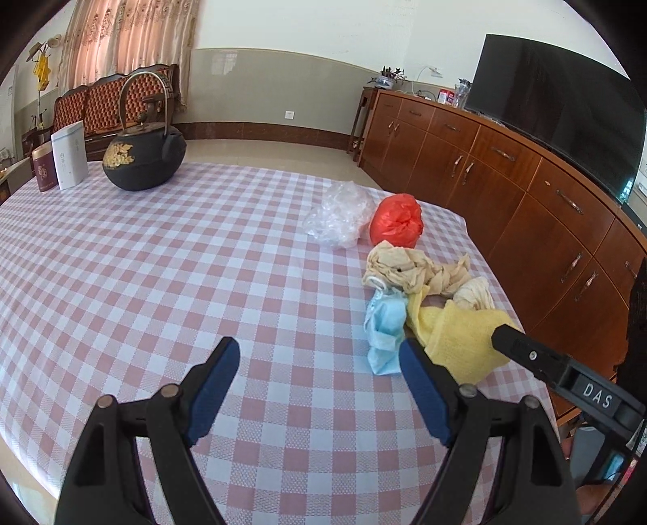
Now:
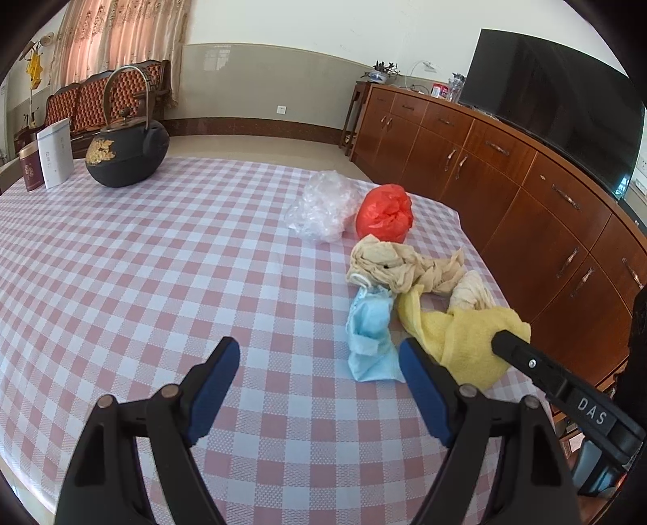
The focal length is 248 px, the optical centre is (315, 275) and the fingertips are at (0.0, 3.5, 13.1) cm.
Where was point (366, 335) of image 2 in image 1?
[385, 332]
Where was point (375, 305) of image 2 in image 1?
[393, 305]
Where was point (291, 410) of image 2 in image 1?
[315, 402]
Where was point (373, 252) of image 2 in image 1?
[388, 256]
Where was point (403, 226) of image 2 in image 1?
[414, 233]
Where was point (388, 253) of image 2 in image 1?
[401, 257]
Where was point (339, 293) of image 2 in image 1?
[356, 296]
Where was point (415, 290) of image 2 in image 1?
[420, 292]
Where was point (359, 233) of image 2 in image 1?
[373, 240]
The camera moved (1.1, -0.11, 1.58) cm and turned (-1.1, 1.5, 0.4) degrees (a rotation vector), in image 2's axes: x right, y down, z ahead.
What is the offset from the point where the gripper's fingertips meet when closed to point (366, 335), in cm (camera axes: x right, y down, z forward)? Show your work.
Same point in image 1: (385, 332)
Lens distortion: too large to triangulate
Depth by eye ~ 14.4 cm
Right of the camera ~ 3.1 cm
Down from the camera ~ 3.6 cm
From the fingertips = (right, down, depth) - fingertips = (3.1, 3.6, 14.4) - (0.0, 3.5, 13.1) = (3.1, 0.1, 1.3) cm
Between the fingers? maybe
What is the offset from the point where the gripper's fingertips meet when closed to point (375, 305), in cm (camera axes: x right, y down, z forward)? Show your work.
Same point in image 1: (393, 305)
Lens distortion: too large to triangulate
Depth by eye ~ 14.2 cm
Right of the camera = (x - centre x) * depth / focal length = (375 - 315) * 14.2 / 248 = 3.4 cm
Down from the camera = (y - centre y) * depth / focal length = (305 - 275) * 14.2 / 248 = 1.7 cm
From the fingertips = (right, down, depth) - fingertips = (3.4, 1.7, 14.2) - (0.0, 3.5, 13.1) = (3.4, -1.8, 1.1) cm
Between the fingers? no
